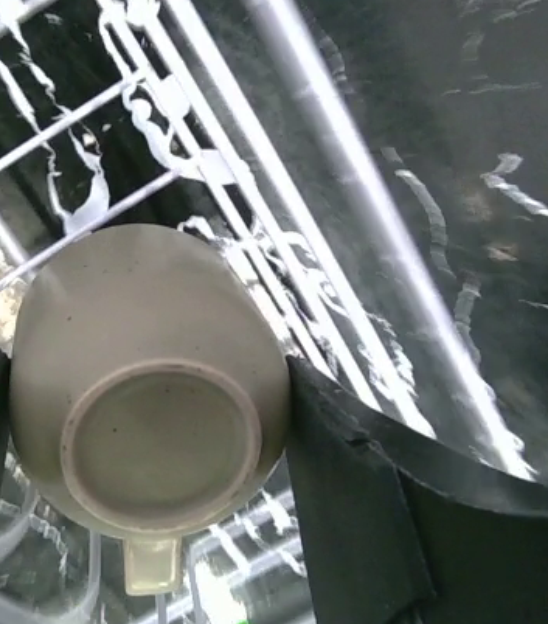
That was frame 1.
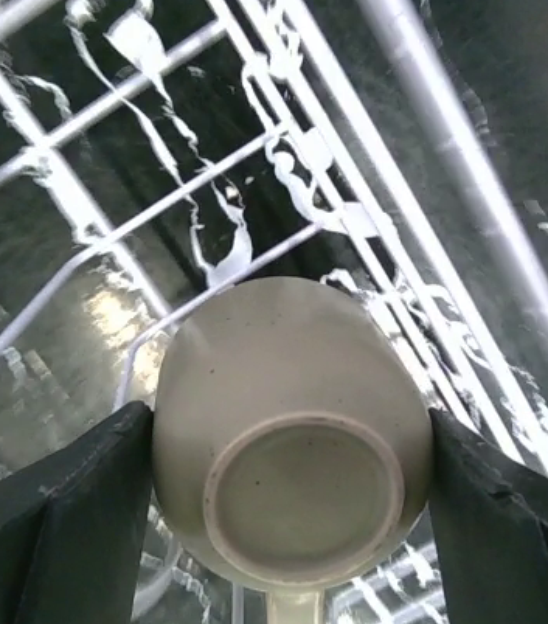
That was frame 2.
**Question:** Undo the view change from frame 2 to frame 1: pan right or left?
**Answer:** Left.

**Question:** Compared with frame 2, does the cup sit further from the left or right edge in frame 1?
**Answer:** Right.

